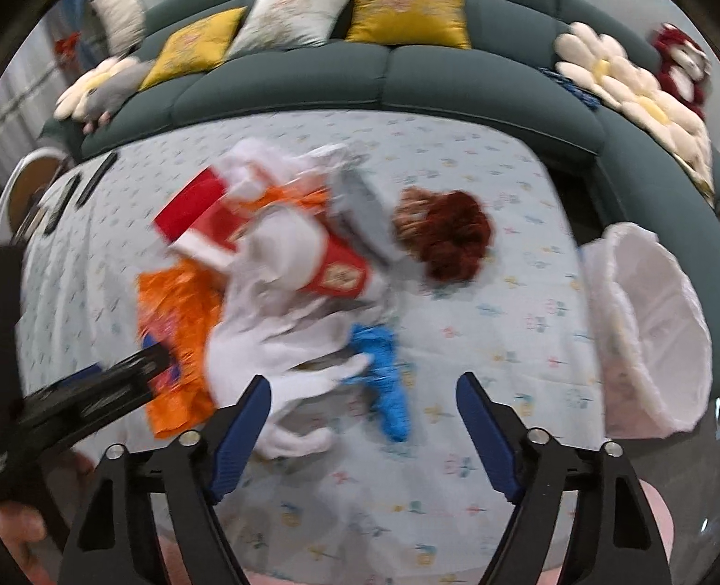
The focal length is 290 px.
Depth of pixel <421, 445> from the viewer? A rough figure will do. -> 7 inches
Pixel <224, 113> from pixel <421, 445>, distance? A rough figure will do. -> 38 inches
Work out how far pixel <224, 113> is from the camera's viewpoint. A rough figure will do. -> 27 inches
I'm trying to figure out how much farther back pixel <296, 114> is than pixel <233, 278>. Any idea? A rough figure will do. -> 7 inches
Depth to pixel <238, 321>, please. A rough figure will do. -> 7 inches
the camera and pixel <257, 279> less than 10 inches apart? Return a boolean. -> True
